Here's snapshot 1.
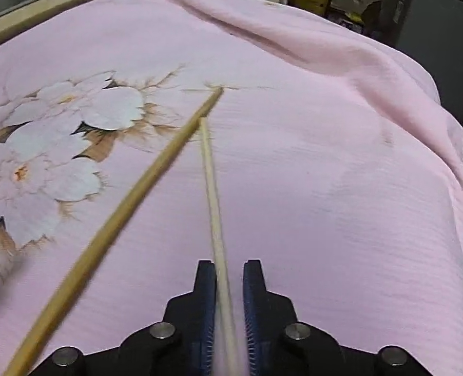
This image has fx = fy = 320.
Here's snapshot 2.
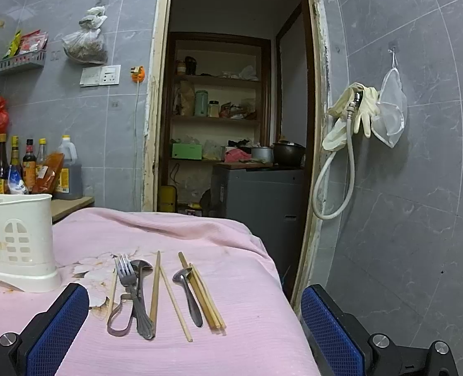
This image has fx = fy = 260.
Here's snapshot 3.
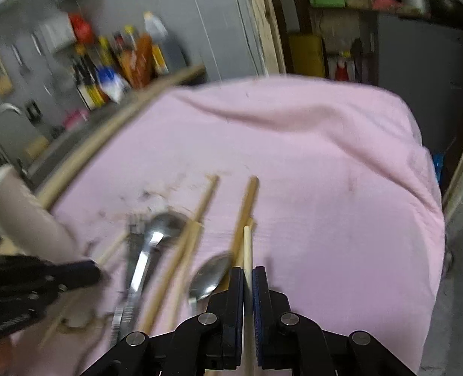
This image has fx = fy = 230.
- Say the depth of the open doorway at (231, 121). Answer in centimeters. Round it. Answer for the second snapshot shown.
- 227cm
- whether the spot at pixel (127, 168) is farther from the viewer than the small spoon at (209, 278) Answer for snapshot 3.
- Yes
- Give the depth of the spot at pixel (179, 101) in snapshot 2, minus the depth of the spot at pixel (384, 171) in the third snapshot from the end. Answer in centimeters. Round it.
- 198cm
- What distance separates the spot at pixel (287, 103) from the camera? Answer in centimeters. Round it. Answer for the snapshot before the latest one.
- 191cm
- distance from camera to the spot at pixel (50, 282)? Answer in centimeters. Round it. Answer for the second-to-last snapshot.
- 26cm
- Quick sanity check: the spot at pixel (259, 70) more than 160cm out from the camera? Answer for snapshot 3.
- No
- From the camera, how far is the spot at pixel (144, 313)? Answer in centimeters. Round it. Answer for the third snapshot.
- 15cm
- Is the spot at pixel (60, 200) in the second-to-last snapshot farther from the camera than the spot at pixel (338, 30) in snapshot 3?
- No
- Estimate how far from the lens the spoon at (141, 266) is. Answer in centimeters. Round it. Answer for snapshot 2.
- 37cm
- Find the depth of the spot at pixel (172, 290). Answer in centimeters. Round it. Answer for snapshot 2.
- 33cm
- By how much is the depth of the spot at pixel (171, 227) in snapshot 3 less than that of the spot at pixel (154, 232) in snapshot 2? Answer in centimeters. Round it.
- 35cm
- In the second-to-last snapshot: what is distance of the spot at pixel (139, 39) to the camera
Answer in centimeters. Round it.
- 88cm
